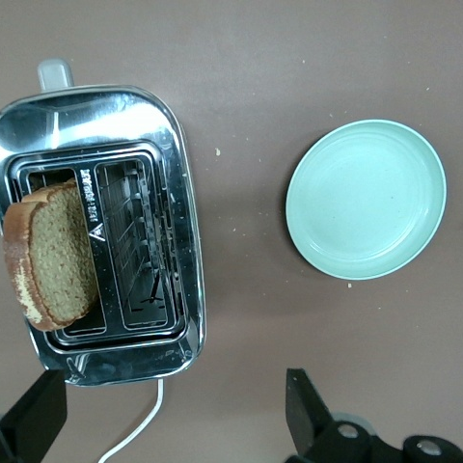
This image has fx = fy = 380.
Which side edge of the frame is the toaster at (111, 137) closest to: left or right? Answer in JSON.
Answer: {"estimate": "left"}
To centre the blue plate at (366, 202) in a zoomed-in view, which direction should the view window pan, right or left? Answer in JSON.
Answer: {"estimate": "right"}
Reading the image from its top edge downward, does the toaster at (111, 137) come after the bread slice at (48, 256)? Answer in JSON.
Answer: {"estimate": "no"}
